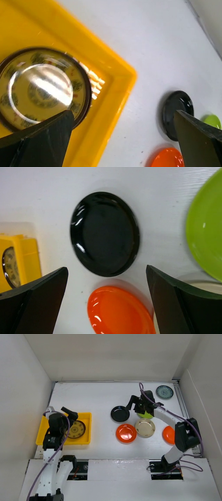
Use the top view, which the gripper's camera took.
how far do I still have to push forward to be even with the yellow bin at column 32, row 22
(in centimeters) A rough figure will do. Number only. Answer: 19
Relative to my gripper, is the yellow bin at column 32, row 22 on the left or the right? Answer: left
